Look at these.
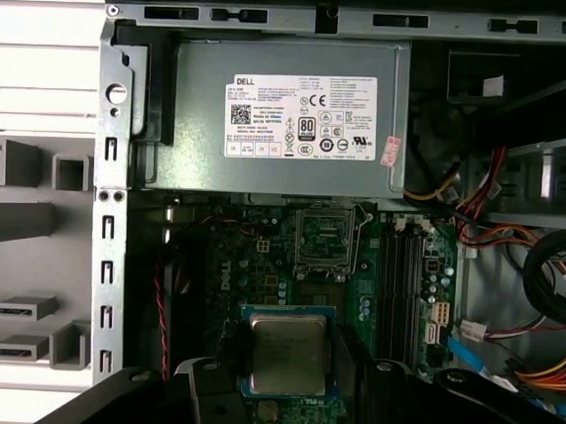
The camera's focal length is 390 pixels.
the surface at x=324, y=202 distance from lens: 34.4 centimeters
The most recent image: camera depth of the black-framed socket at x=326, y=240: 34.5 centimeters
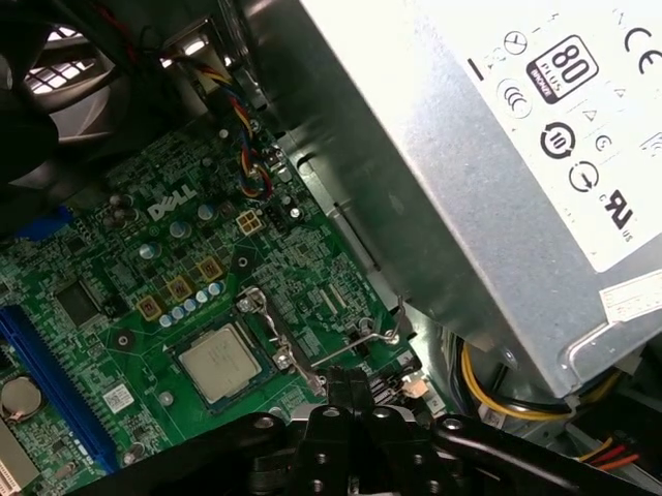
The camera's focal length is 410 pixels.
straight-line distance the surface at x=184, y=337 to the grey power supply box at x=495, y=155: 18.5 centimeters
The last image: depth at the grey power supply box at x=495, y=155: 7.4 centimeters
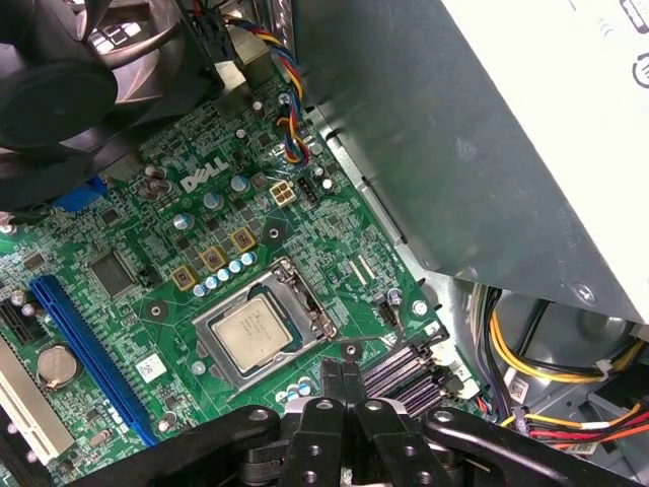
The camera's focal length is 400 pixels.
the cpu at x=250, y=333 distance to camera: 21.0 centimeters
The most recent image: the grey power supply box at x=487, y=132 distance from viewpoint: 8.7 centimeters
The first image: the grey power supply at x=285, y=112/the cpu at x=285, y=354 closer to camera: The cpu
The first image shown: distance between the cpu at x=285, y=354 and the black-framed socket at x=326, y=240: 19.3 centimeters
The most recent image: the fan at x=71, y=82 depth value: 10.9 centimeters
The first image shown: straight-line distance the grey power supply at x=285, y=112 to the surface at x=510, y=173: 24.9 centimeters
